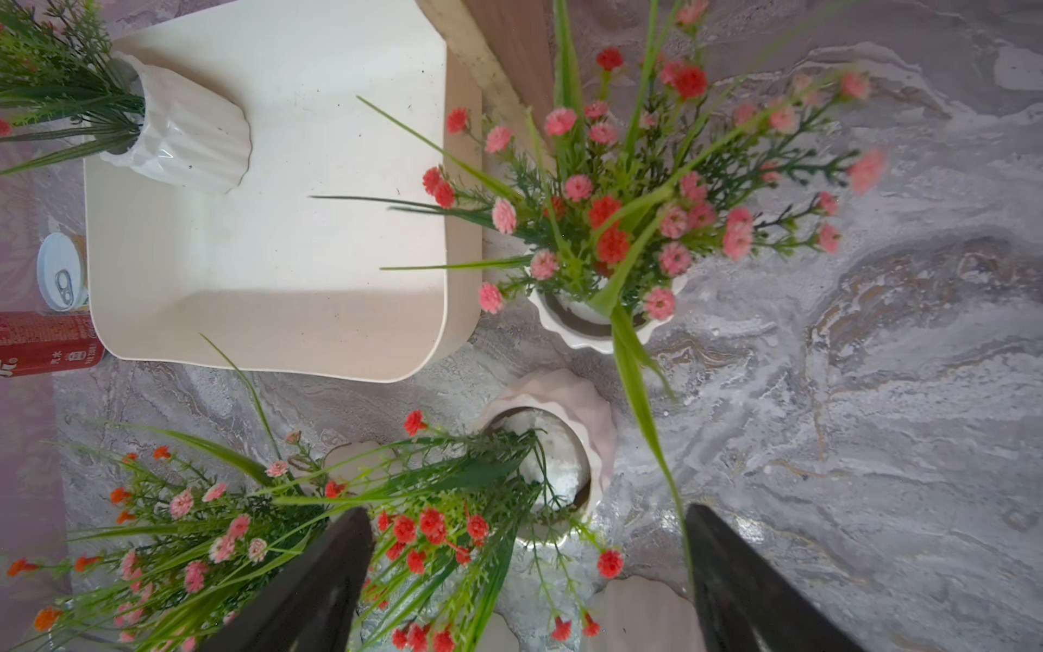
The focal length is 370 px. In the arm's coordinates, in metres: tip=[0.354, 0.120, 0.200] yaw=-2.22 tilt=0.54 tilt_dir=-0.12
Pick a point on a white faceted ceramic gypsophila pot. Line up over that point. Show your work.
White faceted ceramic gypsophila pot: at (190, 150)
Spot straight below the gripper: (586, 413)
Gap right in the image ≈ -0.344 m
Gap up in the image ≈ 0.186 m
Image right, in the arm's axes = (cos(yaw), sin(yaw)) = (cos(-2.22), sin(-2.22)) = (-0.605, -0.797)
Image up, in the arm's axes = (-sin(yaw), cos(yaw)) = (0.797, -0.605)
Move = gap right × image right + gap up × image up = -0.344 × (-0.605, -0.797) + 0.186 × (0.797, -0.605) = (0.356, 0.162) m
Target = tip + move = (0.354, 0.120) + (0.356, 0.162) = (0.710, 0.282) m
Distance to move = √(0.356² + 0.162²) = 0.391 m
Lined up before moving (within 0.02 m)? 0.391 ≥ 0.02, so no
